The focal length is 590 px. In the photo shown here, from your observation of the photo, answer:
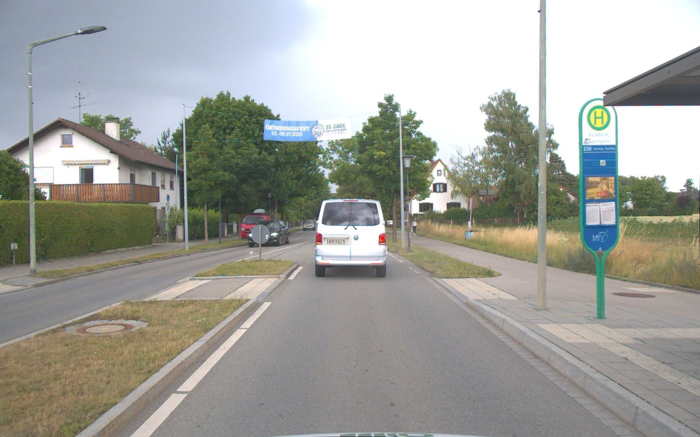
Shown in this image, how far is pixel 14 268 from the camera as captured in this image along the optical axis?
62.4 feet

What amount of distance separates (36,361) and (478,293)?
26.6ft

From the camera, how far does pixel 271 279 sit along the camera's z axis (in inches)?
574

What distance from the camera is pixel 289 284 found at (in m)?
13.6

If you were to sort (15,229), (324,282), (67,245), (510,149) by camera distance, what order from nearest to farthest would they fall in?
(324,282) < (15,229) < (67,245) < (510,149)

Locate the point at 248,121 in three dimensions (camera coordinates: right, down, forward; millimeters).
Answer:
(-10106, -8436, 55344)

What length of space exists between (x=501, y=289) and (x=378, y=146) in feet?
68.5

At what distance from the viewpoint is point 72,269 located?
61.4 ft

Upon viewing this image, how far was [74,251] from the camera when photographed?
23491mm

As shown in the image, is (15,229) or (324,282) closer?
(324,282)

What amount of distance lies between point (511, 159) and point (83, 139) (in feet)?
176

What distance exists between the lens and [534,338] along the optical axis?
693cm

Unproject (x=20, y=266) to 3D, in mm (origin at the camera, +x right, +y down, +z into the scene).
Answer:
(-11271, 1646, 19791)

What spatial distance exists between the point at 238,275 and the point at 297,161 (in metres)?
43.3

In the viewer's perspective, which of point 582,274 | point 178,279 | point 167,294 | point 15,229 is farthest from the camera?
point 15,229

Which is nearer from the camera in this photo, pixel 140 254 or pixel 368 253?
pixel 368 253

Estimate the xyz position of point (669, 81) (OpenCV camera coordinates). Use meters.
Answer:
(2.56, -1.04, 4.80)

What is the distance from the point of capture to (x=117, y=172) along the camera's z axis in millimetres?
42826

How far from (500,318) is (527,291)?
11.8 feet

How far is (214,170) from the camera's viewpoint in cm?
3291

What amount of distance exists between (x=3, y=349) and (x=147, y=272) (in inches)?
475

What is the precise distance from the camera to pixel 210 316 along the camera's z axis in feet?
28.6

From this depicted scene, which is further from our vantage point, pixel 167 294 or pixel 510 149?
pixel 510 149
